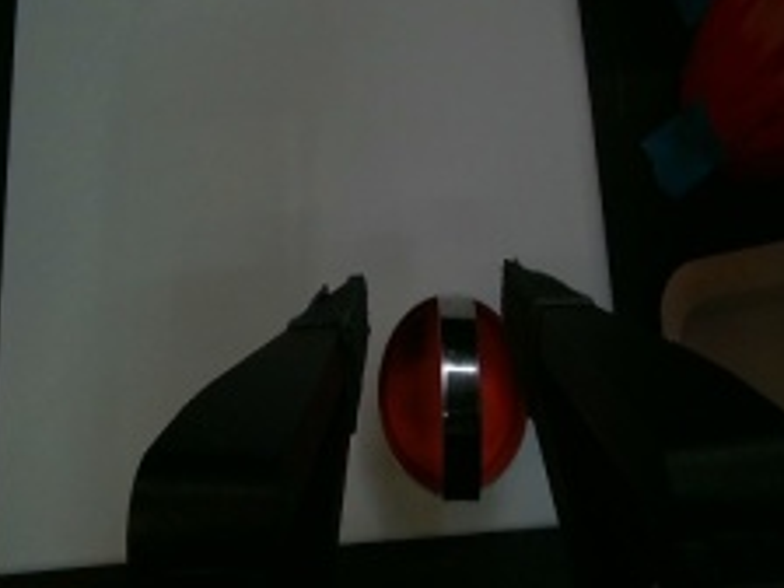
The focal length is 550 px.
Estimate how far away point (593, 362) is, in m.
0.091
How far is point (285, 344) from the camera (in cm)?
10.4
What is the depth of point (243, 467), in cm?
7.3
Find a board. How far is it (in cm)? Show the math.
Pixel: (239, 99)
Opposite edges: (8, 178), (596, 178)
Span in pixels = 596 - 8 = 588 px
True span ≈ 25.3 cm
Depth = focal length × true span / span in pixels = 550 × 25.3 / 588 = 23.7 cm
